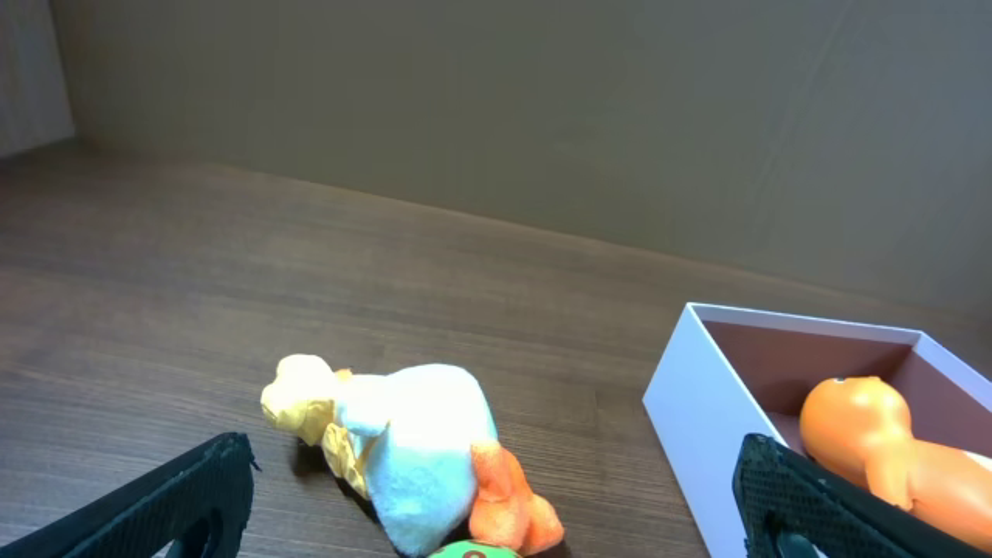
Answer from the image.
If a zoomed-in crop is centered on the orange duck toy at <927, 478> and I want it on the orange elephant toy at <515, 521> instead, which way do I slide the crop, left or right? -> Left
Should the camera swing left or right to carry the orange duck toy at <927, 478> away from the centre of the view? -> Left
